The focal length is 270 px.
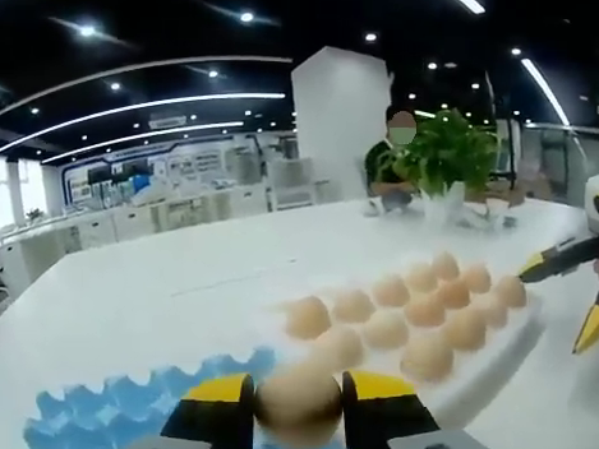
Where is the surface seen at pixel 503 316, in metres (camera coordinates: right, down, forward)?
(0.203, 0.085, 0.199)

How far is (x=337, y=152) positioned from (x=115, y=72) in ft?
11.096

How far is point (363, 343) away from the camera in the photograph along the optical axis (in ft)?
0.664

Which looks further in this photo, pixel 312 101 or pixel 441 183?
pixel 312 101

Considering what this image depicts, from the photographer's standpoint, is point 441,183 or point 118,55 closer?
point 441,183

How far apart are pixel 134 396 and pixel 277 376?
15.2cm

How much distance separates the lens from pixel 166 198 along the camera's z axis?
254.4 centimetres

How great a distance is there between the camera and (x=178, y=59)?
3.077m

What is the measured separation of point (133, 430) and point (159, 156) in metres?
5.474

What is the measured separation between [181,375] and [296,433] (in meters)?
0.146

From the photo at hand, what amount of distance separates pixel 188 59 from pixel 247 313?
160.27 inches

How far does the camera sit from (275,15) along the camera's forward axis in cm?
263.0

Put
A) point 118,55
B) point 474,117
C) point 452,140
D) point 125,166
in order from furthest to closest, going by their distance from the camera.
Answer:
point 125,166 → point 474,117 → point 118,55 → point 452,140

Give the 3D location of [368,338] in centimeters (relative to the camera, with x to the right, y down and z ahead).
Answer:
(5.8, 9.4, 20.6)

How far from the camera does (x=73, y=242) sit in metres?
2.142

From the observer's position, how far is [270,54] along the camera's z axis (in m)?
3.516

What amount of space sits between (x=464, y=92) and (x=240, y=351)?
5467 mm

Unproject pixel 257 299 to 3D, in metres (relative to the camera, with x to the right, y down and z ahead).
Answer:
(-0.061, 0.108, 0.379)

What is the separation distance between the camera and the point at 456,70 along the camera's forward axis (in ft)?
11.307

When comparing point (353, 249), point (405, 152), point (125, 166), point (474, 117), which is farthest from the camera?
point (125, 166)

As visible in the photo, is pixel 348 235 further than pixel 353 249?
Yes

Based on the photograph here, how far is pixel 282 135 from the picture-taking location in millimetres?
5312

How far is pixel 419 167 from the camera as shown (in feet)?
2.403
